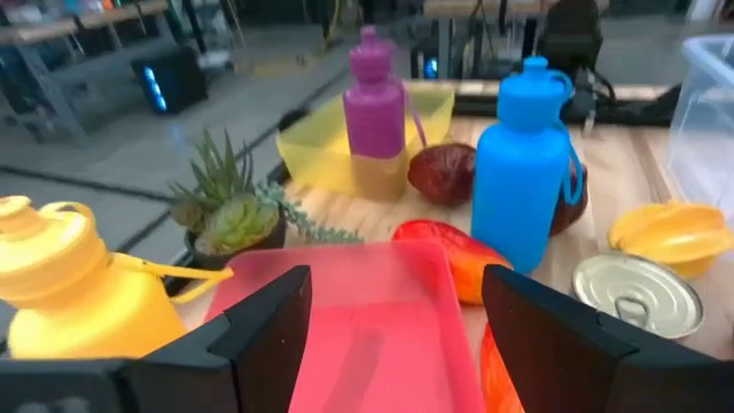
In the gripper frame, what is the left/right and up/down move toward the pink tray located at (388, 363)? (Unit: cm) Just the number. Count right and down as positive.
(0.5, 16.4)
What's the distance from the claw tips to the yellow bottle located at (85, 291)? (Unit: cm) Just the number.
17.3
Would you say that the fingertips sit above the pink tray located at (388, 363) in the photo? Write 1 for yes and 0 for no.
1
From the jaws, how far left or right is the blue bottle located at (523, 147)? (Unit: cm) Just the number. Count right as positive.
10.9
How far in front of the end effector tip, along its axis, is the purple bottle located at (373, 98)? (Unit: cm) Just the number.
33.8
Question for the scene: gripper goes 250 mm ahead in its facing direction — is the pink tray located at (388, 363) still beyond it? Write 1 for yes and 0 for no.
0
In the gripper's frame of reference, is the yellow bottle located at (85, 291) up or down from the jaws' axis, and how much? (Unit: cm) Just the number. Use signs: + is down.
4.7
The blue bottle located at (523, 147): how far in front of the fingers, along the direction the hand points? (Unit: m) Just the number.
0.192
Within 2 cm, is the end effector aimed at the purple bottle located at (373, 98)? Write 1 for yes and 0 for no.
0
